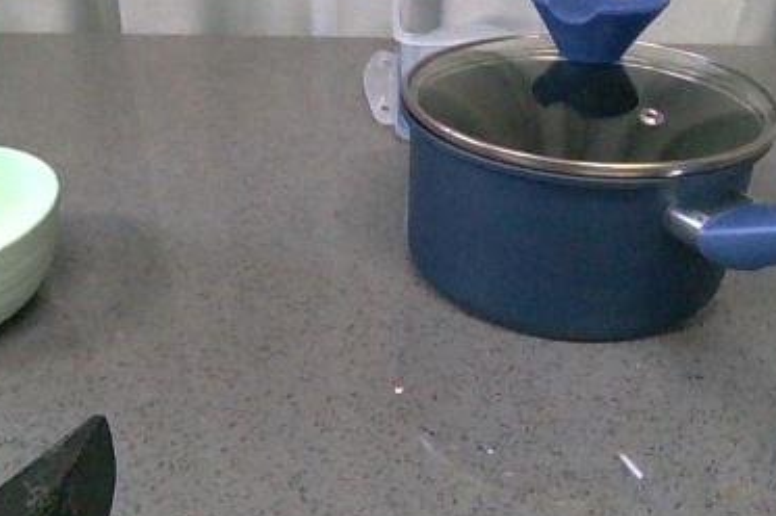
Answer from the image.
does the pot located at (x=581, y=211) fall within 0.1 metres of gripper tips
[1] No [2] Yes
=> 1
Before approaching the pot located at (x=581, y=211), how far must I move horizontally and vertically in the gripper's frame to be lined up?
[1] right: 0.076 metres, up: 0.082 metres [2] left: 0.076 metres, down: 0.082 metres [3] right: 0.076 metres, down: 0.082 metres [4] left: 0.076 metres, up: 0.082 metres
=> 3
